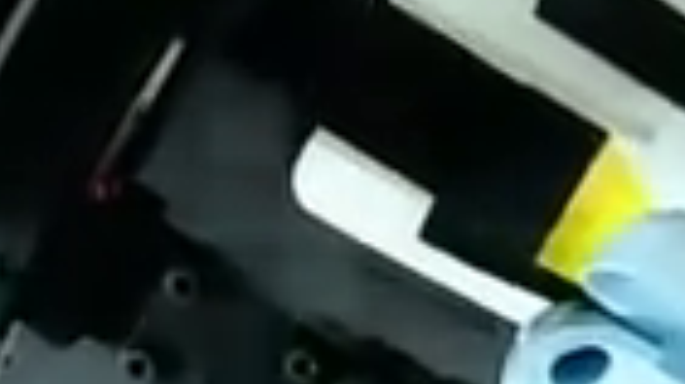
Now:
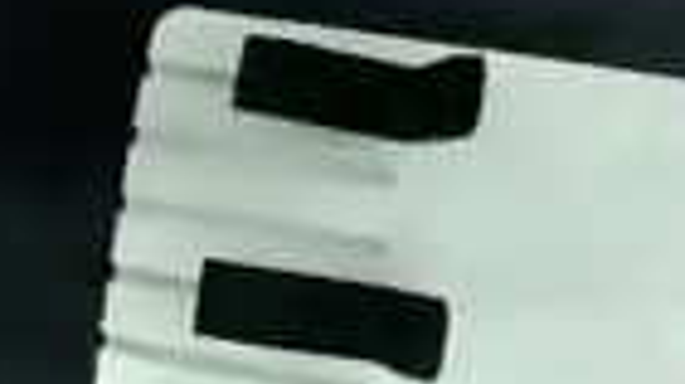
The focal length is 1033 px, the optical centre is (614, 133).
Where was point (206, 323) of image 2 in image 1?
[549, 8]
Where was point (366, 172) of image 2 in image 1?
out of view
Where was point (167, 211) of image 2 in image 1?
out of view
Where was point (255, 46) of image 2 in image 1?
out of view
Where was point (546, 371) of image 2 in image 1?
out of view
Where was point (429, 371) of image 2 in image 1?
out of view
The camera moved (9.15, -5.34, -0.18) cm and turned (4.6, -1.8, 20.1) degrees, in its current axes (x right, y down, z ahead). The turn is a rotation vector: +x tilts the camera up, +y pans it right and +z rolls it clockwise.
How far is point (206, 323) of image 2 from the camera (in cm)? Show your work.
Match in image 1: (549, 8)
Lens distortion: too large to triangulate
Depth by eye ≈ 24.8 cm
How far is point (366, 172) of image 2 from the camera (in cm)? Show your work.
Match in image 1: out of view, so can't triangulate
Depth by eye ≈ 28.0 cm
